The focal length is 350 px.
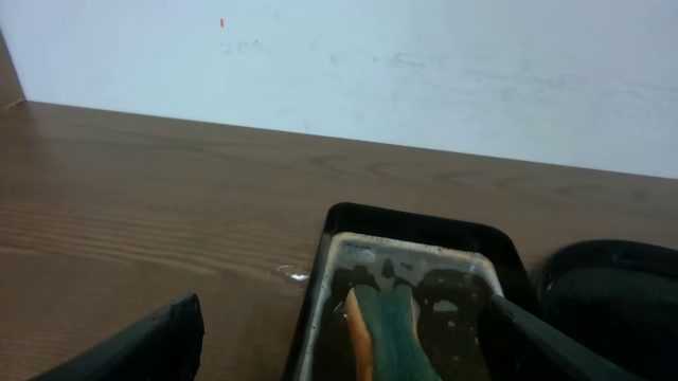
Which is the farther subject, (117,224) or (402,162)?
(402,162)

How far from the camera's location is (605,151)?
1.963ft

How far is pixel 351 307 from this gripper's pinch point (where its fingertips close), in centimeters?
18.0

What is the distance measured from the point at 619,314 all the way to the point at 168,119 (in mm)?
661

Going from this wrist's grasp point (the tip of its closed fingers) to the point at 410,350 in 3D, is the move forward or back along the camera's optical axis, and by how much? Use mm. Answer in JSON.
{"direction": "forward", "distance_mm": 136}

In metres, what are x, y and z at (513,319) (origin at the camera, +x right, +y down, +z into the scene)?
(0.040, 0.030, 0.079)

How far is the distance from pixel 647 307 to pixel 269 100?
0.540 m

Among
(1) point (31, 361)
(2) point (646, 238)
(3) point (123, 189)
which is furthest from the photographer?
(2) point (646, 238)

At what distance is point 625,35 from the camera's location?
0.497m

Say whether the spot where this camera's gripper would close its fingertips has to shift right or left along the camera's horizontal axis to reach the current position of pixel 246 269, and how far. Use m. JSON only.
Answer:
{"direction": "left", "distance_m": 0.089}

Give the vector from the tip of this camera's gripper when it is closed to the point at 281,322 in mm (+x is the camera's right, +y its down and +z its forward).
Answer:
(-48, 72, 181)

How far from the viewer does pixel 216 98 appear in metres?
0.557

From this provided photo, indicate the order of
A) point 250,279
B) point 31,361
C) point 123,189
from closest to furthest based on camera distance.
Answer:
point 31,361 < point 250,279 < point 123,189

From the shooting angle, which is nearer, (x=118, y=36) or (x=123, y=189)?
(x=123, y=189)

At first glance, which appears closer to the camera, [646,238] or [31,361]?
[31,361]

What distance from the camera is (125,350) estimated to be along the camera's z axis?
2.47 inches

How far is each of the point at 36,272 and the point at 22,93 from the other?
46.0 centimetres

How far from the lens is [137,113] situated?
0.584m

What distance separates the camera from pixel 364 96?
1.808 feet

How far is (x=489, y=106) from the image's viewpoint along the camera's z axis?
559mm

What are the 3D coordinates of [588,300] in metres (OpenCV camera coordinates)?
(0.240, 0.107, 0.333)

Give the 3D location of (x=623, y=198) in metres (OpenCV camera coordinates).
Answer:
(0.441, 0.012, 0.535)

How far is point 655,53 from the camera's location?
510 millimetres

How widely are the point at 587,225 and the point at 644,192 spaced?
213 mm

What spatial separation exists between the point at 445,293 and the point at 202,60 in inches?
18.68

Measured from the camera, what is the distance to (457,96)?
1.807ft

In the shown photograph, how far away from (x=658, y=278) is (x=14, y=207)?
0.686m
